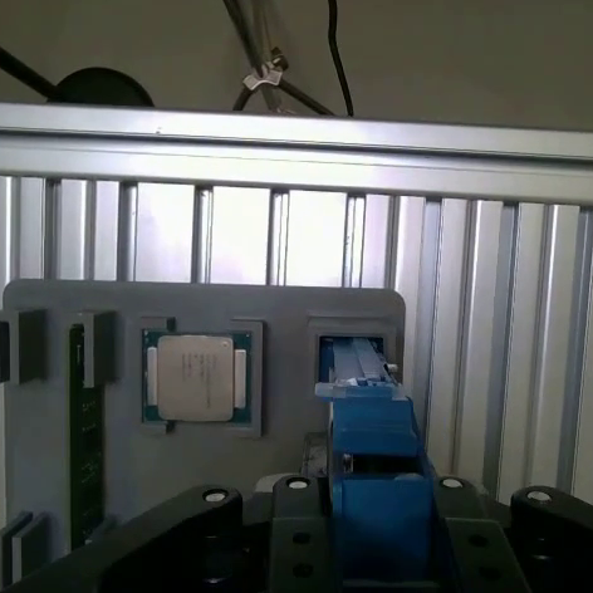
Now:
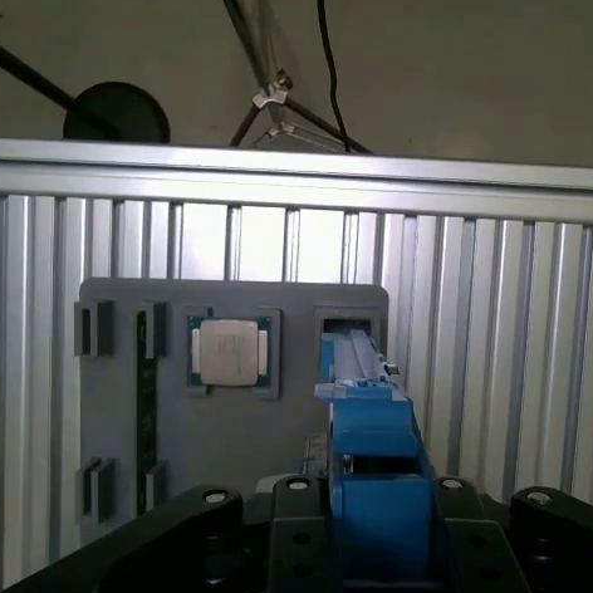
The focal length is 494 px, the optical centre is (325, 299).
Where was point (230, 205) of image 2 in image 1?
[199, 186]
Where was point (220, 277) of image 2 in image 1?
[186, 279]
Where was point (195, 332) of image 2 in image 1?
[151, 351]
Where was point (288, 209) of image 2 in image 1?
[274, 190]
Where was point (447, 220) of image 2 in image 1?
[481, 205]
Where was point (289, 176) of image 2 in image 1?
[275, 148]
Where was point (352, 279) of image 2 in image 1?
[357, 282]
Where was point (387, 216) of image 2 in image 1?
[403, 200]
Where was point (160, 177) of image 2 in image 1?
[107, 149]
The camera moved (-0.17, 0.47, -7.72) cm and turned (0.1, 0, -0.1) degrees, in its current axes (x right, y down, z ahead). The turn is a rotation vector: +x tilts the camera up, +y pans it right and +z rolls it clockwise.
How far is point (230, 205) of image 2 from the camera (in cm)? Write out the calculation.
Same point in image 1: (199, 186)
Lens distortion: small
Without the rotation = (199, 186) rotated by (-0.1, 0, 0.1) degrees = (199, 187)
Disparity in x = 199 - 230 = -31 px
Pixels from centre = 199 - 325 = -126 px
Depth = (focal length × move right - pixels from centre × move ahead) / disparity = (494 × (-0.17) - (-126) × (-7.72)) / (-31) = (-83.98 - 972.72) / (-31) = -1056.7 / (-31) = 34.1 cm
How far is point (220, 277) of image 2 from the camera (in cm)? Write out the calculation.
Same point in image 1: (186, 279)
Lens distortion: small
Without the rotation = (186, 279) rotated by (-0.1, 0, 0.1) degrees = (186, 280)
Disparity in x = 186 - 220 = -34 px
Pixels from centre = 186 - 325 = -139 px
Depth = (focal length × move right - pixels from centre × move ahead) / disparity = (494 × (-0.17) - (-139) × (-7.72)) / (-34) = (-83.98 - 1073.08) / (-34) = -1157.06 / (-34) = 34.0 cm
